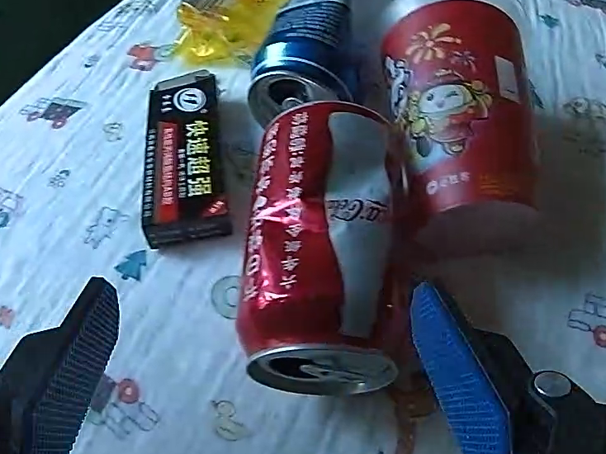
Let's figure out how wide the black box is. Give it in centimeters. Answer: 4.3
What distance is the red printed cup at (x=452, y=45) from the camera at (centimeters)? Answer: 21.3
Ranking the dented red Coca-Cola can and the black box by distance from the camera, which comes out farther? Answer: black box
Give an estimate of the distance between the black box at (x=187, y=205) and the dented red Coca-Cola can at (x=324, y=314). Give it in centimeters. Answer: 11.2
